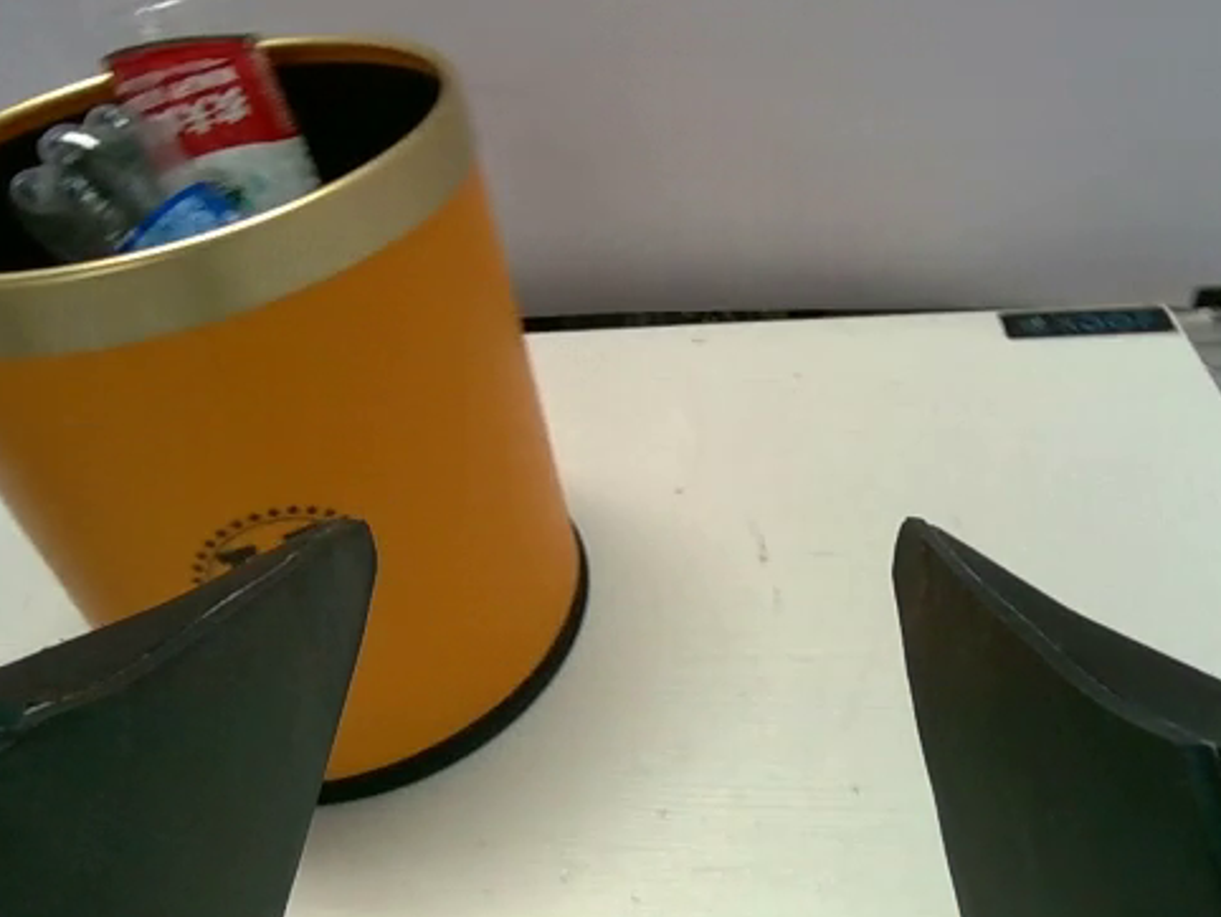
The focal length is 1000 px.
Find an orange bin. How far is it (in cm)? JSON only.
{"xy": [178, 404], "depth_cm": 31.6}
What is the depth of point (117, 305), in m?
0.292
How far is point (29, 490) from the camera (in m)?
0.340
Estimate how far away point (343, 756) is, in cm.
42.6
